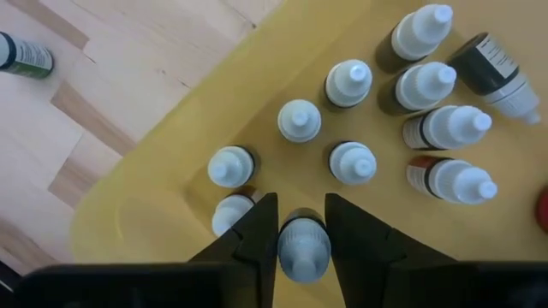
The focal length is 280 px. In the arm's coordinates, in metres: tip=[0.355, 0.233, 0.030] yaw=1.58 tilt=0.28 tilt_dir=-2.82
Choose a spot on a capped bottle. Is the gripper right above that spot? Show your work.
Capped bottle: pixel (304, 245)
Going straight down, the gripper lands at: (301, 202)
Offset right in the image ~ 0.000 m
Offset up in the image ~ -0.005 m
Image right, in the arm's axes = (cos(yaw), sin(yaw)) = (cos(1.58), sin(1.58)) = (-0.009, 1.000)
Image up, in the arm's axes = (-sin(yaw), cos(yaw)) = (-1.000, -0.009)
Move = offset right * image right + offset up * image up = 0.000 * (-0.009, 1.000) + (-0.005) * (-1.000, -0.009) = (0.005, 0.000) m
New position = tip + move = (0.355, 0.233) + (0.005, 0.000) = (0.360, 0.233) m
Length of the move = sqrt(0.005**2 + 0.000**2) = 0.005 m
Lined up (within 0.02 m)? 0.005 < 0.02, so yes
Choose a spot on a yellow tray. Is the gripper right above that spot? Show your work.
Yellow tray: pixel (171, 185)
Going straight down, the gripper lands at: (301, 202)
Offset right in the image ~ -0.072 m
Offset up in the image ~ -0.003 m
Image right, in the arm's axes = (cos(yaw), sin(yaw)) = (cos(1.58), sin(1.58)) = (-0.009, 1.000)
Image up, in the arm's axes = (-sin(yaw), cos(yaw)) = (-1.000, -0.009)
Move = offset right * image right + offset up * image up = -0.072 * (-0.009, 1.000) + (-0.003) * (-1.000, -0.009) = (0.004, -0.072) m
New position = tip + move = (0.355, 0.233) + (0.004, -0.072) = (0.359, 0.161) m
Length of the move = sqrt(0.004**2 + (-0.072)**2) = 0.072 m
Lined up (within 0.02 m)? 0.072 >= 0.02, so no
